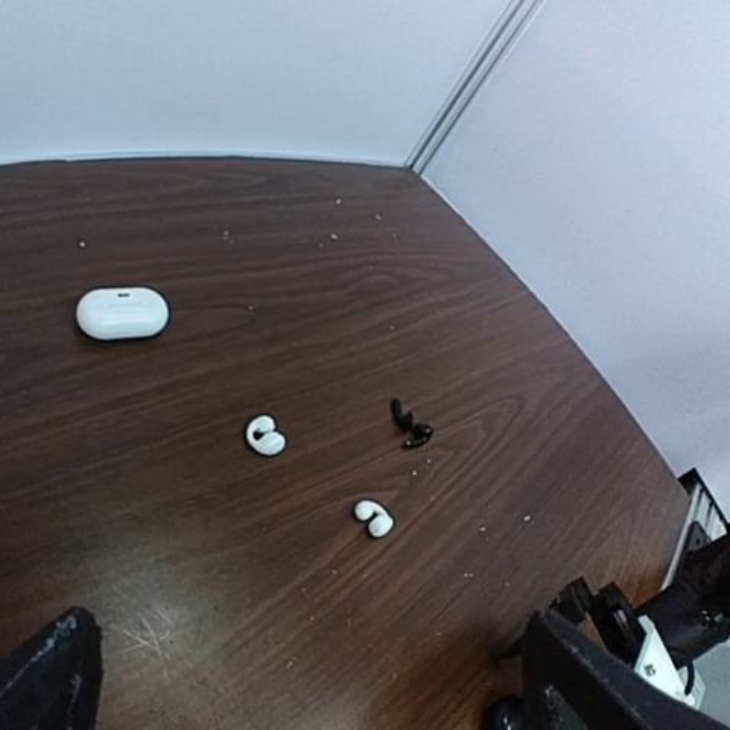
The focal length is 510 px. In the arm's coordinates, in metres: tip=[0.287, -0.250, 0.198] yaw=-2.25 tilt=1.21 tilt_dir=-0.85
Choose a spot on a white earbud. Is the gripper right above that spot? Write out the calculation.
White earbud: pixel (265, 440)
Where the gripper would land: (163, 709)
Error right in the image ≈ 0.041 m
Error up in the image ≈ 0.177 m
Image right, in the arm's axes = (cos(yaw), sin(yaw)) = (cos(-2.25), sin(-2.25)) = (-0.628, -0.778)
Image up, in the arm's axes = (-sin(yaw), cos(yaw)) = (0.778, -0.628)
Move = error right · image right + error up · image up = 0.041 · (-0.628, -0.778) + 0.177 · (0.778, -0.628) = (0.112, -0.143) m
Target = tip + move = (0.287, -0.250) + (0.112, -0.143) = (0.399, -0.393) m
Distance to move = √(0.112² + (-0.143)²) = 0.182 m
Lined up (within 0.02 m)? 0.182 ≥ 0.02, so no
